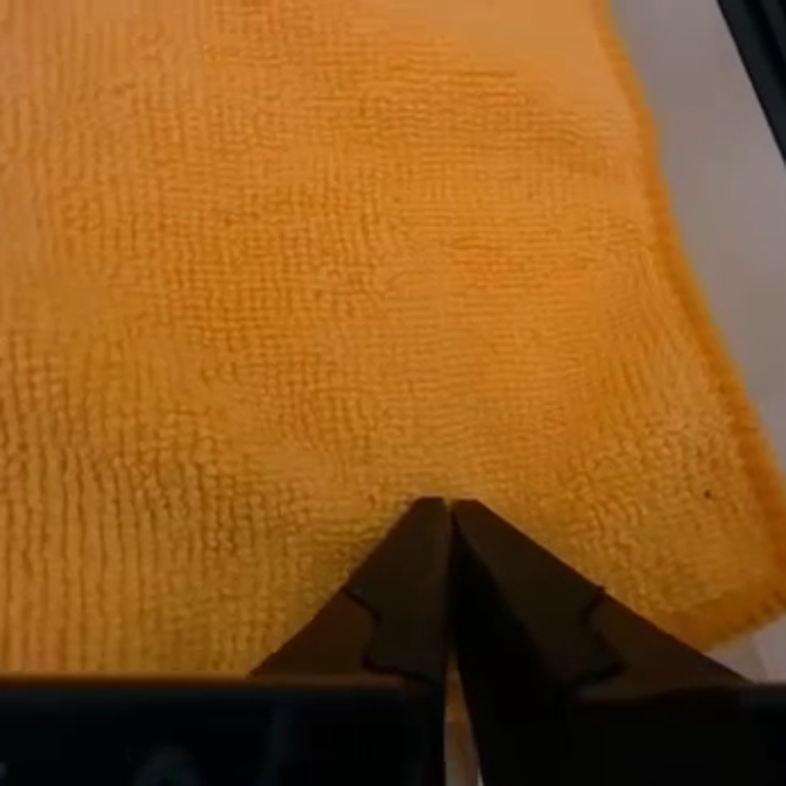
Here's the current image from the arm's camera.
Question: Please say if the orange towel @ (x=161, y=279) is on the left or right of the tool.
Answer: left

